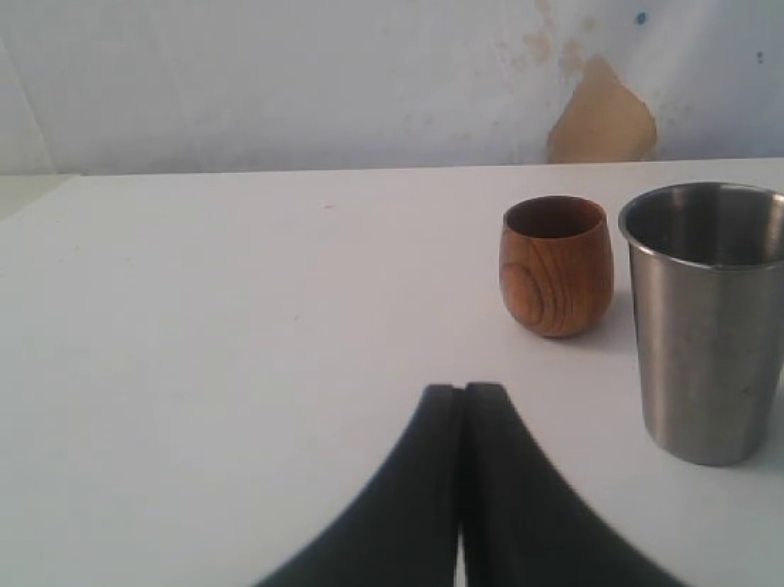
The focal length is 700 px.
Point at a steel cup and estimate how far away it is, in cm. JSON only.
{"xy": [718, 319], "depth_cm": 29.0}
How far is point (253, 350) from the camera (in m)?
0.462
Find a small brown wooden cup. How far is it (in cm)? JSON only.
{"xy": [556, 265], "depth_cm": 40.2}
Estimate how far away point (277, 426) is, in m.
0.394
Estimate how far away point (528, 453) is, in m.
0.093
